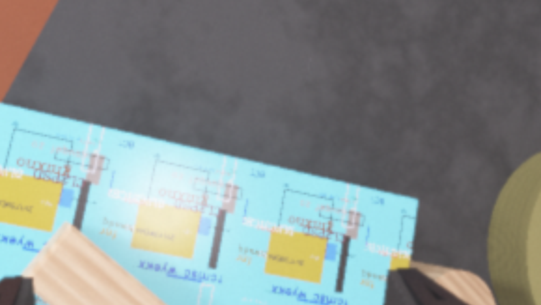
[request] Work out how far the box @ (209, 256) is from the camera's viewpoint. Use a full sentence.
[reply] The distance between the lens and the box @ (209, 256) is 0.253 m.
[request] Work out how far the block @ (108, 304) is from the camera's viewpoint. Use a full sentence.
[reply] The distance between the lens and the block @ (108, 304) is 0.217 m.
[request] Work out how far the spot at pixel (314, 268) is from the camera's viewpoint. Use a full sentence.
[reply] The distance between the lens and the spot at pixel (314, 268) is 0.269 m.
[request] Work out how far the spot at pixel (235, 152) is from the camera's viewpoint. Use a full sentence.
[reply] The distance between the lens and the spot at pixel (235, 152) is 0.290 m.
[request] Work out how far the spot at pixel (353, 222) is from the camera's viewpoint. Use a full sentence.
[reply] The distance between the lens and the spot at pixel (353, 222) is 0.277 m.
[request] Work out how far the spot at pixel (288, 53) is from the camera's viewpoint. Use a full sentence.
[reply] The distance between the lens and the spot at pixel (288, 53) is 0.301 m.
